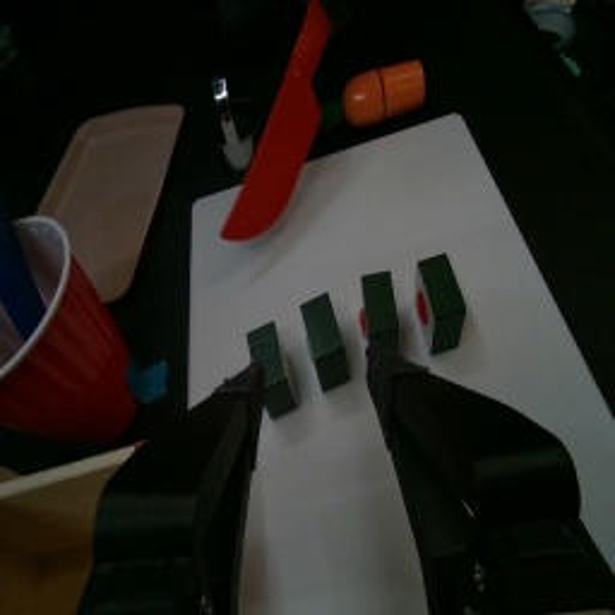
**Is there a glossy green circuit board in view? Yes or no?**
no

